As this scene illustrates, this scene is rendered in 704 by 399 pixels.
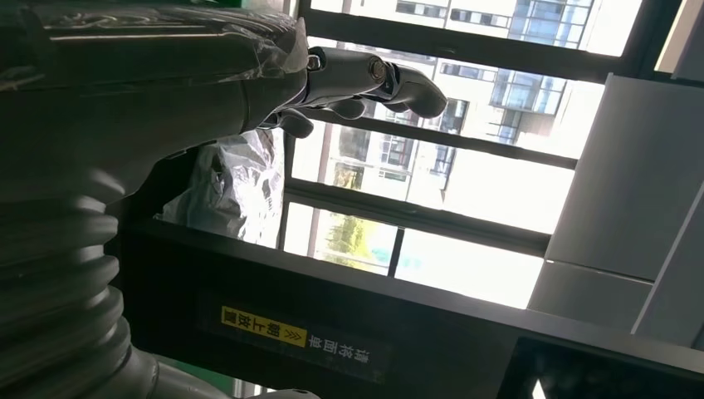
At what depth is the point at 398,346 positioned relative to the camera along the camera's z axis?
310 millimetres

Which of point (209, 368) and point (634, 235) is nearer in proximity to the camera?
point (209, 368)

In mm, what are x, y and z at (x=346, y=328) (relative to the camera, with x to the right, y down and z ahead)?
(-6, 118, 317)

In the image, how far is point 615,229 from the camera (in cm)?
188.4

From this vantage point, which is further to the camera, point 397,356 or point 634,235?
point 634,235

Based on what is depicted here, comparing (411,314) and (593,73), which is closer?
(411,314)

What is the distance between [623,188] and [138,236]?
7.179 ft

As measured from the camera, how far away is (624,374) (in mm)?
275

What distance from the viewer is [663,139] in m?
1.737

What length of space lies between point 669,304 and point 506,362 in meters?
2.204

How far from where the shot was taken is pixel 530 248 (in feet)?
6.943

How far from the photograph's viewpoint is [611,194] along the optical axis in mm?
1851

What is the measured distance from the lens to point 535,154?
2.025 metres

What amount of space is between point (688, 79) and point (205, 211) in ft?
7.394

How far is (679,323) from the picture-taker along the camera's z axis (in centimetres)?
184.5

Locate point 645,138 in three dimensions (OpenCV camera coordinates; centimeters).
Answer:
(145.0, -28.8, 175.5)

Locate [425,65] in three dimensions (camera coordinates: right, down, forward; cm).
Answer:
(42.0, -76.5, 208.2)

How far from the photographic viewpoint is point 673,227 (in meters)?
1.807

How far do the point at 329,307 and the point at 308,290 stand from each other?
2.3 cm

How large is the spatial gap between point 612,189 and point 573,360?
1.963m

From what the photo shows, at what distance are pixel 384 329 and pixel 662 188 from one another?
212.9 centimetres
